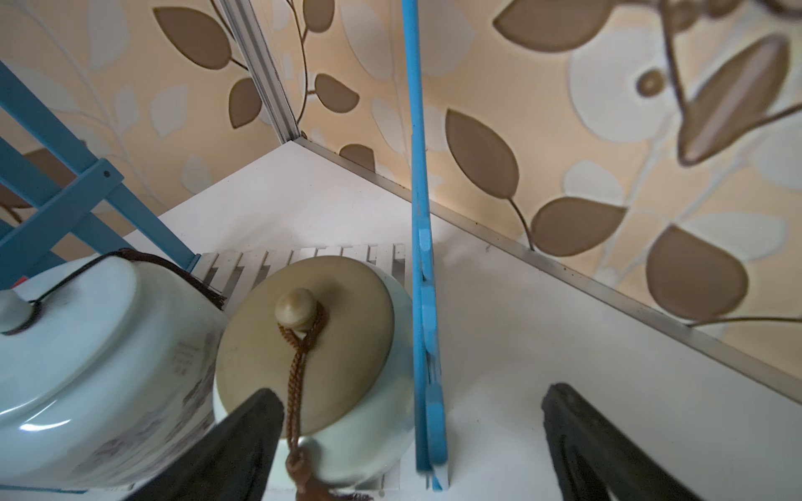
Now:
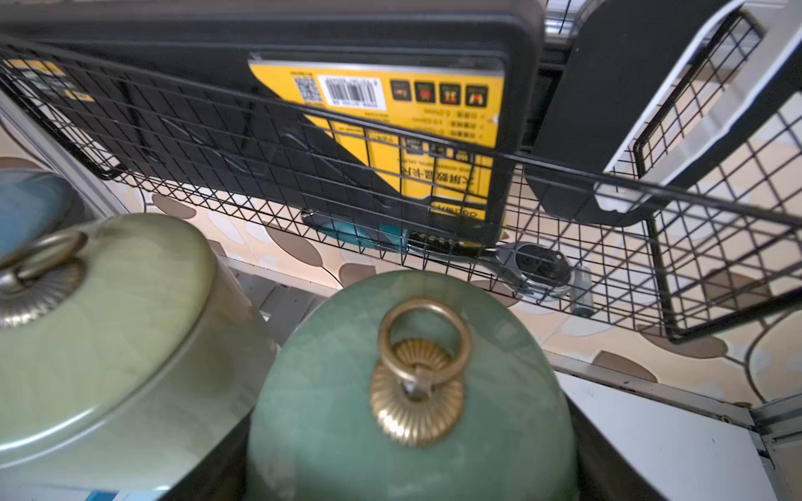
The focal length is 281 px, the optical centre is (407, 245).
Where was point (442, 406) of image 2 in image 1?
moved
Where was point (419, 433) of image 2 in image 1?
moved
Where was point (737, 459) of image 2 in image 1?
out of view
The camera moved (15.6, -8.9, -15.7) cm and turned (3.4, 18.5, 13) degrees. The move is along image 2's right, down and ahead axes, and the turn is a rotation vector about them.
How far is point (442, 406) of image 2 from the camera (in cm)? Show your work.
Match in image 1: it moved, so can't triangulate
Estimated depth ≈ 6.5 cm
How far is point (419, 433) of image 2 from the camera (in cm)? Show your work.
Match in image 1: it moved, so can't triangulate
Estimated depth ≈ 6.3 cm
